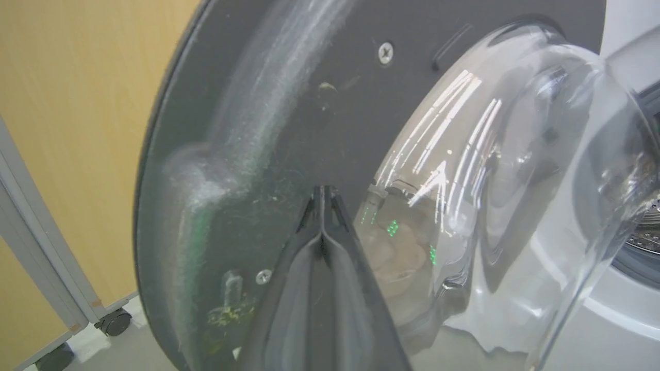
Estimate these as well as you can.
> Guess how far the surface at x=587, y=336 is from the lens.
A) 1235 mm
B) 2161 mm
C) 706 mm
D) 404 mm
D)
